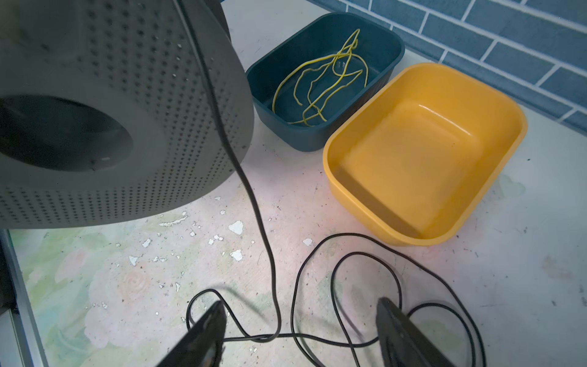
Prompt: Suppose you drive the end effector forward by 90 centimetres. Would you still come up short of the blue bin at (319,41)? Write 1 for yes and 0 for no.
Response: 0

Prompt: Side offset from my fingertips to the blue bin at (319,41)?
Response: Right by 4.3 centimetres

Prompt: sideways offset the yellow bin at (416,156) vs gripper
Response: Right by 18.1 centimetres

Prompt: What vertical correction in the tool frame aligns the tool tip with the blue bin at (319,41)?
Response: Up by 14.9 centimetres

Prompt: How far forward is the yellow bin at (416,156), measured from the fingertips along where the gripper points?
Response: Approx. 23.7 centimetres

